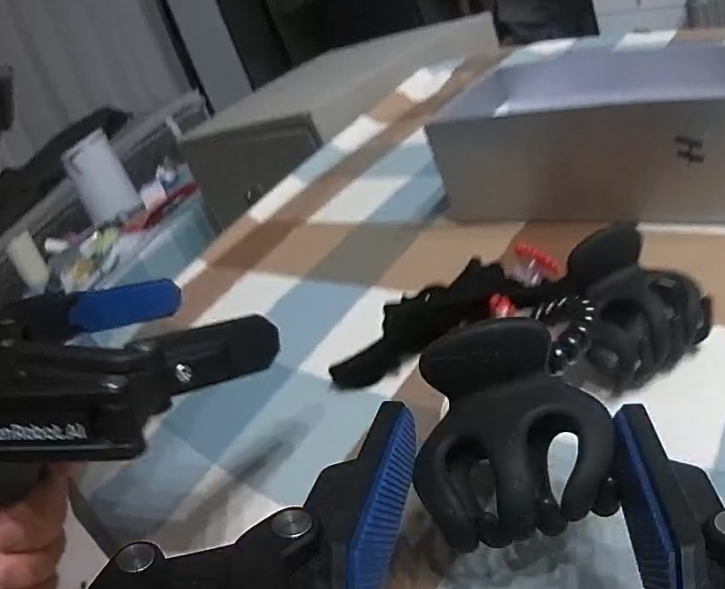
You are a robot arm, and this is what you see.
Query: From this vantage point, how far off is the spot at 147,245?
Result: about 0.928 m
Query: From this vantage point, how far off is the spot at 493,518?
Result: about 0.106 m
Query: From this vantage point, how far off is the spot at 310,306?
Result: about 0.313 m
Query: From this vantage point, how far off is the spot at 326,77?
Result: about 0.725 m
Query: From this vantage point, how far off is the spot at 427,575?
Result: about 0.150 m
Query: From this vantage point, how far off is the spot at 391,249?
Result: about 0.326 m
